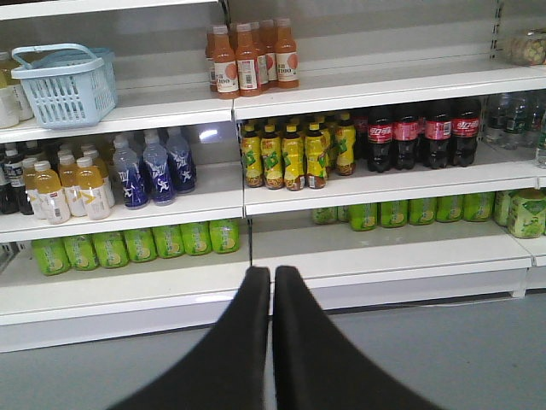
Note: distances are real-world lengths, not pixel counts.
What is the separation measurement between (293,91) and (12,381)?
3.905 ft

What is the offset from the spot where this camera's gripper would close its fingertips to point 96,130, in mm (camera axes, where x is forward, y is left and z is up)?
(1003, 461, 195)

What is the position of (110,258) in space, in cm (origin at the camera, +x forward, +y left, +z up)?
(145.9, 55.3, -22.6)

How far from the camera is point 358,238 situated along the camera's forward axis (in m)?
1.50

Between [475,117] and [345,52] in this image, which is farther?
[345,52]

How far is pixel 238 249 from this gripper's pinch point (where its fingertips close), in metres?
1.41

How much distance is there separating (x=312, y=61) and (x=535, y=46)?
2.175 ft

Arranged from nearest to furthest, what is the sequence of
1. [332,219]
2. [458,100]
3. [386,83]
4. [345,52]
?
[386,83] → [458,100] → [345,52] → [332,219]

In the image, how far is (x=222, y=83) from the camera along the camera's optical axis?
121.5cm

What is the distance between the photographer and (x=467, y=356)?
1.21 m

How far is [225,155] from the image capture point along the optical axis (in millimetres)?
1574

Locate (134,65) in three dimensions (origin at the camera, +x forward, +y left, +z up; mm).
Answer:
(1406, 453, 422)

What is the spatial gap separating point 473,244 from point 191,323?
3.183 ft

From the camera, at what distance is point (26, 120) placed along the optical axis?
47.04 inches

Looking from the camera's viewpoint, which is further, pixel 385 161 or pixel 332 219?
pixel 332 219

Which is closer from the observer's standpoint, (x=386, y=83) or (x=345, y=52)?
(x=386, y=83)

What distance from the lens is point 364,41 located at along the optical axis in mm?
1410

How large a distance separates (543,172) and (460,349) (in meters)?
0.59

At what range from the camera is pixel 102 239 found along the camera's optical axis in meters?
1.42

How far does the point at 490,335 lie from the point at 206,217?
3.031ft

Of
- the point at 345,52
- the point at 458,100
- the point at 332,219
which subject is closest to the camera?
the point at 458,100

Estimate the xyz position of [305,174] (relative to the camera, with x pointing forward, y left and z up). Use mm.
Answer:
(1321, -108, 56)

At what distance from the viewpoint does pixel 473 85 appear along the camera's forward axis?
1.14m

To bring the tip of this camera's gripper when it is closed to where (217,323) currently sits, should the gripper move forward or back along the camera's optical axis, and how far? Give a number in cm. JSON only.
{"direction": "back", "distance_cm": 3.6}

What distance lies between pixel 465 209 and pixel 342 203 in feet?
1.78

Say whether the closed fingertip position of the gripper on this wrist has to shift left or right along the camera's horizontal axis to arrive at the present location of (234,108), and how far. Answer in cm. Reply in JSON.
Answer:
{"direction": "left", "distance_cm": 10.0}

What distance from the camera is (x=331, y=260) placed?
1.40 meters
